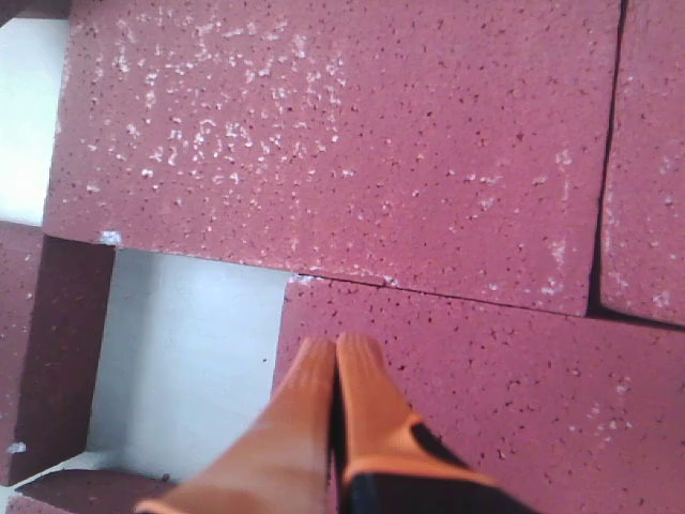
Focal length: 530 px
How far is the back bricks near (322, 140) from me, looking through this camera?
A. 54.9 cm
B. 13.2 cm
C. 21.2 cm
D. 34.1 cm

C

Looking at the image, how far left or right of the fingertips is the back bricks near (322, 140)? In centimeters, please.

0.5 cm to the left

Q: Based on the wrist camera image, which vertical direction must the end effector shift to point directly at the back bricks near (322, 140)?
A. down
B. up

B

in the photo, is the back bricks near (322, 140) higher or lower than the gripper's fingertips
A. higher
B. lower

A

